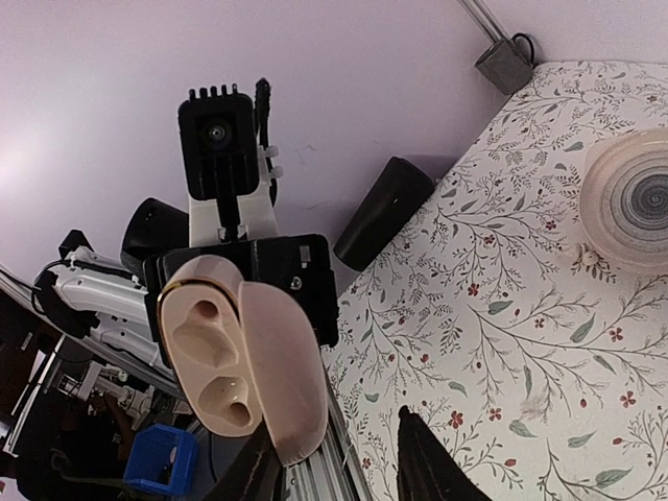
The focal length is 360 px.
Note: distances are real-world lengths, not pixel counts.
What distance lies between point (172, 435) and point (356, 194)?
69.6cm

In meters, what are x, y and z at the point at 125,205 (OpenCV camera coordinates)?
(-0.381, -0.079, 0.569)

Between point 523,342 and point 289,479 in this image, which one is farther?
point 289,479

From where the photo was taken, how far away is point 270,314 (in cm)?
8.0

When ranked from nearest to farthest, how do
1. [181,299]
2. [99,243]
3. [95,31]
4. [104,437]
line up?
1. [181,299]
2. [95,31]
3. [99,243]
4. [104,437]

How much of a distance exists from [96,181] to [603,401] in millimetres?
774

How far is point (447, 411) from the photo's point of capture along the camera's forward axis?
34.6 cm

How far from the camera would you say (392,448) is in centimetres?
36.7

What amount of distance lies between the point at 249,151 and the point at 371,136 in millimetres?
511

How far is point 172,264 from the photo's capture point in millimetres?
152

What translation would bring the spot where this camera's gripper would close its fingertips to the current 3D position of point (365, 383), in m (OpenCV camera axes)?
(0.041, 0.134, 0.374)

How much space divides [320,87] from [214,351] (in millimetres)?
586

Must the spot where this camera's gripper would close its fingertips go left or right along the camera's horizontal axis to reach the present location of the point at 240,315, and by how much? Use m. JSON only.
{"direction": "left", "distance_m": 0.023}

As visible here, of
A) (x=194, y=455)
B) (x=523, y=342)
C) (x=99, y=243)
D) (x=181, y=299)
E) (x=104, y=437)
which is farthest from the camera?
(x=104, y=437)

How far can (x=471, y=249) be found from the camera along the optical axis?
1.523ft

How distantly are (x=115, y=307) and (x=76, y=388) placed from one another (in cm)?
61.6

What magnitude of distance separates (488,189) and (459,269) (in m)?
0.141

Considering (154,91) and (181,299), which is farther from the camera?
(154,91)

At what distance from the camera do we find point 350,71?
1.897ft

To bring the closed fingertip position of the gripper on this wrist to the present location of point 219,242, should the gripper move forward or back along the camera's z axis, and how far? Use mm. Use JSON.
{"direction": "forward", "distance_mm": 91}

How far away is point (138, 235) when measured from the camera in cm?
23.3

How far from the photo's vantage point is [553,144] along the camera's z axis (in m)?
0.439

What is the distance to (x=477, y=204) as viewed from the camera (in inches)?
19.94

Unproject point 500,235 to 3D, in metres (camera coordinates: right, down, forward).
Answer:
(0.218, -0.017, 0.435)

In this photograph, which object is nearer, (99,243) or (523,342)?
(523,342)

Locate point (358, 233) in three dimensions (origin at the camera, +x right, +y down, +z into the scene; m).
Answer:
(0.041, -0.027, 0.626)

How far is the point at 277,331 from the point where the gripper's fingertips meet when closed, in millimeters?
39
